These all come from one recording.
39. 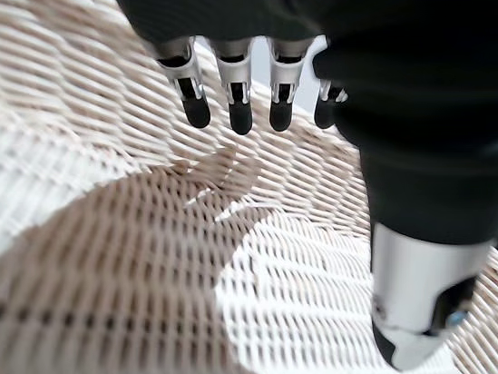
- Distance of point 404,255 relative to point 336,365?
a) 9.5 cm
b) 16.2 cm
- a
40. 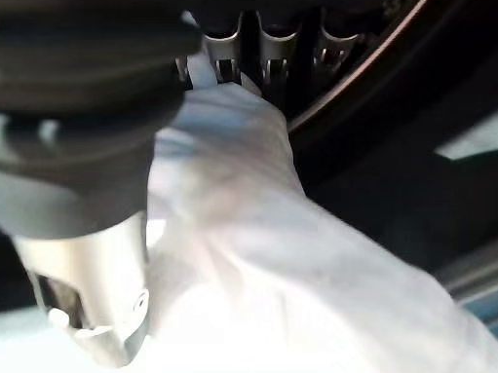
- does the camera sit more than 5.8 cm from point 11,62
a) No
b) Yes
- a
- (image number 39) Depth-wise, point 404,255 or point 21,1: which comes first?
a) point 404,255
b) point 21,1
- a
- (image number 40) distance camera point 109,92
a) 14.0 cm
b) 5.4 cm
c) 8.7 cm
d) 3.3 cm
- b
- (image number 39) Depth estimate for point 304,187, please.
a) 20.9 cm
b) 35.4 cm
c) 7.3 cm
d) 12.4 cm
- a
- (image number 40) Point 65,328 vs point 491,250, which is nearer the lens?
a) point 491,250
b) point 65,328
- b
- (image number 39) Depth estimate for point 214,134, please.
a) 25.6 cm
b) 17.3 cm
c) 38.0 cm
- b
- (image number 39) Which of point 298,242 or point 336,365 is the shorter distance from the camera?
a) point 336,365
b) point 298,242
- a
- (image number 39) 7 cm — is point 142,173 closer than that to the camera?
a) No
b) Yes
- a
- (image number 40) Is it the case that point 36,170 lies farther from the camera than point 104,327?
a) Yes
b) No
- b
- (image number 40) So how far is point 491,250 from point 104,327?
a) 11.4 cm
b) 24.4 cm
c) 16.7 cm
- c
